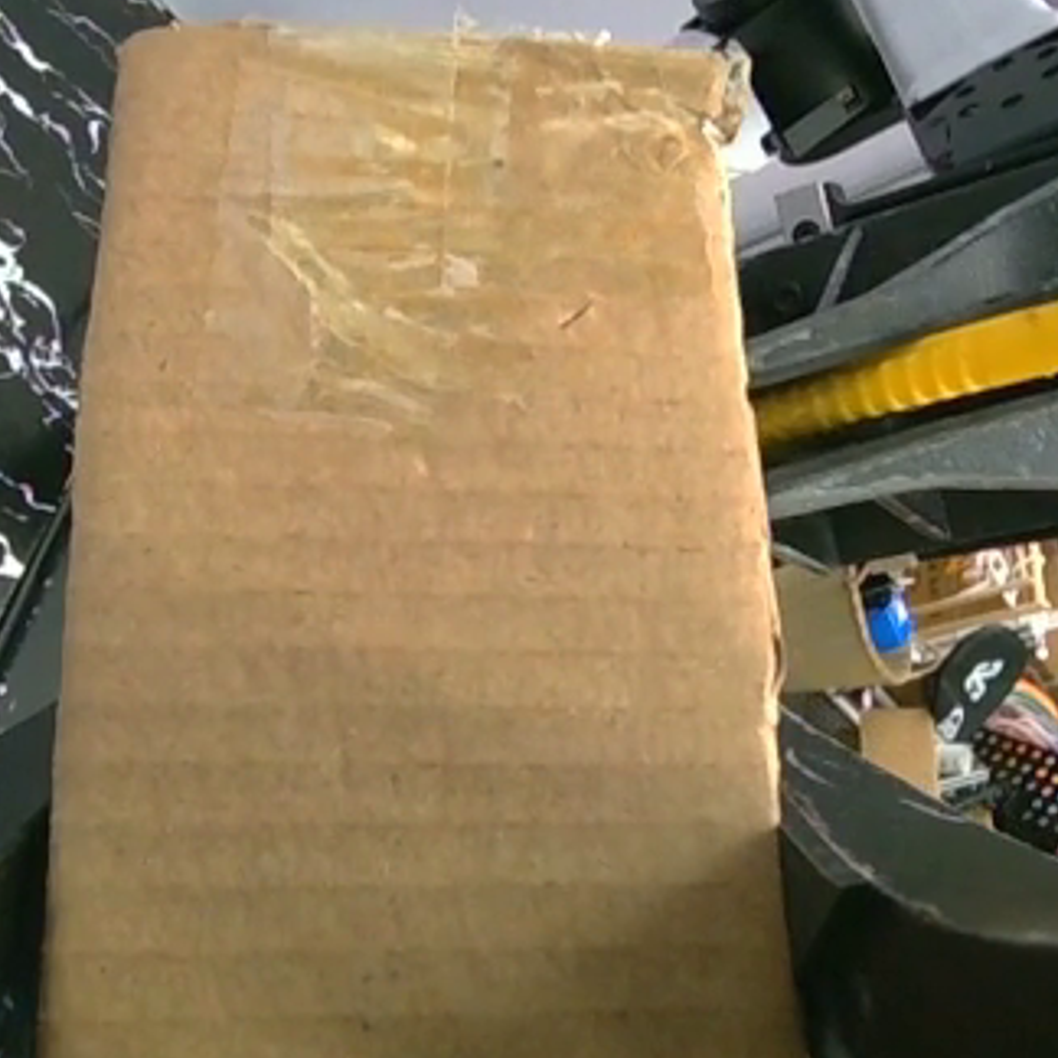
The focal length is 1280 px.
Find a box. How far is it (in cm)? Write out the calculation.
Position in the image: (422, 938)
Edges: (66, 635), (772, 635)
Size in pixels = 772 - 66 = 706 px
Physical size ≈ 5.0 cm
Depth = focal length * physical size / size in pixels = 1280 * 5.0 / 706 = 9.1 cm
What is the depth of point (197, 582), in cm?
8.9
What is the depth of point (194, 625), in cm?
8.8
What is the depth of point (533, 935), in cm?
8.4
